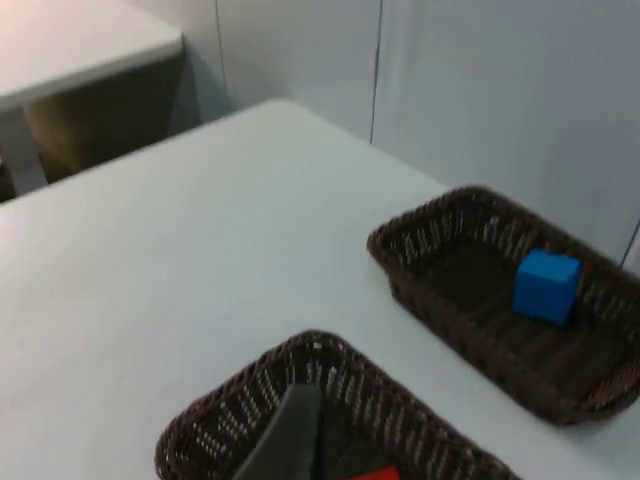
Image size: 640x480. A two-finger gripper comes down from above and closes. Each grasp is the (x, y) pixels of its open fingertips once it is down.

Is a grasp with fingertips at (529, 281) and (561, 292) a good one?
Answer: No

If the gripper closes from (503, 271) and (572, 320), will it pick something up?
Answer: Yes

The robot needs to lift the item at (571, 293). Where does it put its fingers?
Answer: [[507, 273], [584, 301]]

